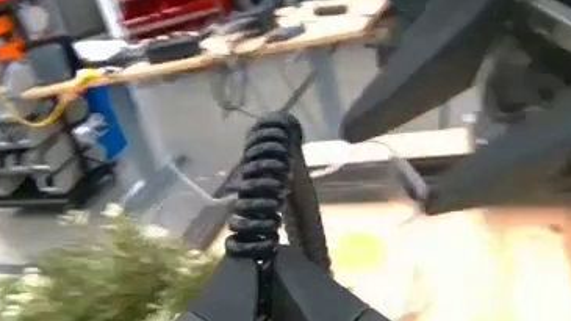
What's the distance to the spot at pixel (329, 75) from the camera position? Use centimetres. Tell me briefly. From the lens, the spot at pixel (329, 75) is about 227.0 cm away.
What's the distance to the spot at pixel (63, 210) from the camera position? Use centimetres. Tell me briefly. From the lens, the spot at pixel (63, 210) is about 294.5 cm away.
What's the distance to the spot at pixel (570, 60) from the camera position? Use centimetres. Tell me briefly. From the lens, the spot at pixel (570, 60) is about 18.2 cm away.
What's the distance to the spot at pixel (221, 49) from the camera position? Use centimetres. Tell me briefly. From the lens, the spot at pixel (221, 49) is about 204.5 cm away.
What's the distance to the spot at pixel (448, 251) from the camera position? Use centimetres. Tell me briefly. From the lens, the spot at pixel (448, 251) is about 52.8 cm away.
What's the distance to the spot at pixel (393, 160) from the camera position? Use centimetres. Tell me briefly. From the lens, the spot at pixel (393, 160) is about 69.8 cm away.
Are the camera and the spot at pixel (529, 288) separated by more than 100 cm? no
